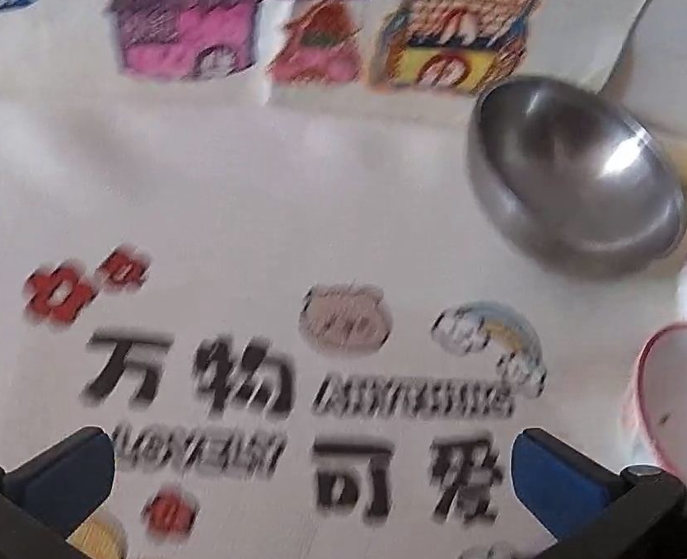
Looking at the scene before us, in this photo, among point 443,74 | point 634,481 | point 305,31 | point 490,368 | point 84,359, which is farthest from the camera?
point 443,74

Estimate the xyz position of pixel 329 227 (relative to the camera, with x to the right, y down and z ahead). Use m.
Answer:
(-0.006, -0.025, 0.297)

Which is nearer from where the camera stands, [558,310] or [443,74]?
[558,310]

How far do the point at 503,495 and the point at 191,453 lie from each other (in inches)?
5.07

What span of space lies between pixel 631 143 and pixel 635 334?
0.105 m

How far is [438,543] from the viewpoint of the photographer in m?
0.226

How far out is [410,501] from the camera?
9.17 inches

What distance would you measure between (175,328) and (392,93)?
0.592 ft

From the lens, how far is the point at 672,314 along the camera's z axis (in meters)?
0.316

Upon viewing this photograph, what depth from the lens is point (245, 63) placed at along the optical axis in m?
0.315

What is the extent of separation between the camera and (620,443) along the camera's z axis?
0.266 m

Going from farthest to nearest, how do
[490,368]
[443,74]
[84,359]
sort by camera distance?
[443,74] → [490,368] → [84,359]

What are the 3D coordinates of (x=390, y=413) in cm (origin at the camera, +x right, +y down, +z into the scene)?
(2.0, 5.5, 25.2)

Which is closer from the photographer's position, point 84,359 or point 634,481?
point 634,481

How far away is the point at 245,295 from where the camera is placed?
268 mm

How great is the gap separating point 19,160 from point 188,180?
0.294ft

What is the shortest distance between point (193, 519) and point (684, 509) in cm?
17.5

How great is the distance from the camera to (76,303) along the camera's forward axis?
24.7cm

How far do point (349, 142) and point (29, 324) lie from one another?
189mm

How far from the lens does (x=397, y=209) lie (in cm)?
31.2

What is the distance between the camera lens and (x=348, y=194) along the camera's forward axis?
0.309 metres

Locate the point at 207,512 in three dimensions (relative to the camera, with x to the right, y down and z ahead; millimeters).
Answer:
(-50, 87, 215)
